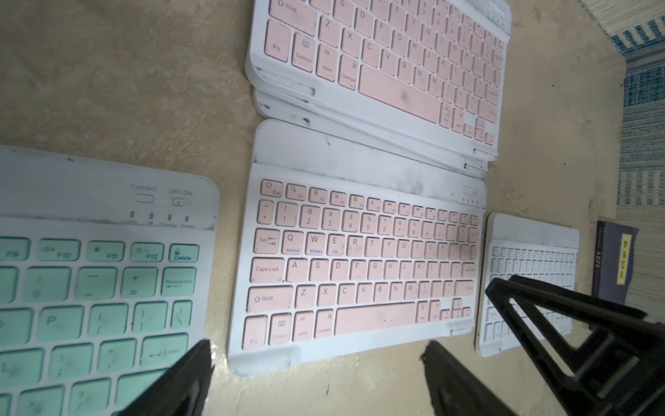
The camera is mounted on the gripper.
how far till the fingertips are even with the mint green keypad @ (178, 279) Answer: About 3.1 centimeters.
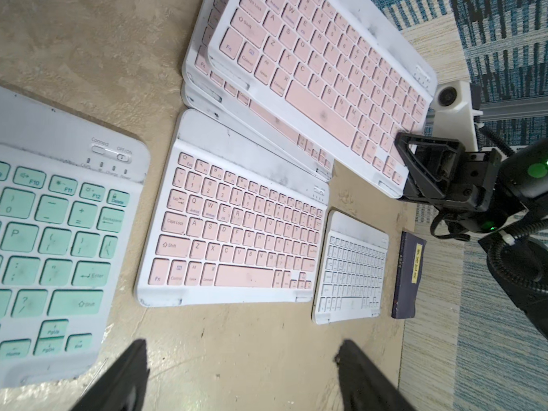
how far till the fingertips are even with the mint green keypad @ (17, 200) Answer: About 6.4 centimeters.
